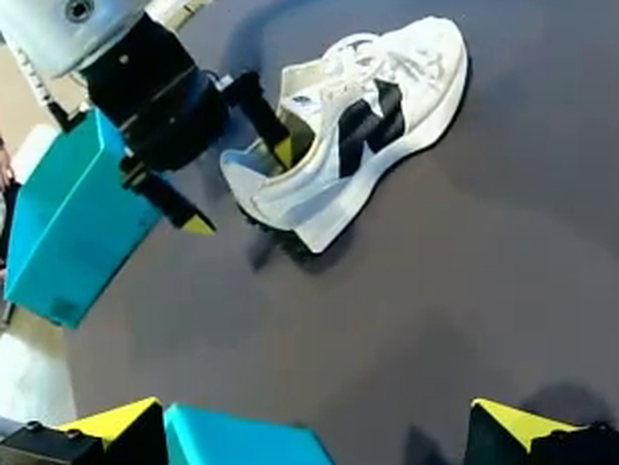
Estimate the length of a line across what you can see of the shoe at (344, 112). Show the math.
Physical size ≈ 12.8 cm
Opposite edges: (299, 66), (394, 164)
Apparent size = √((394 - 299)² + (164 - 66)²) = 136 px
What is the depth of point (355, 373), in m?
0.334
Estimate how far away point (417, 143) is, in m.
0.384
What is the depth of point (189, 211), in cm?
35.2
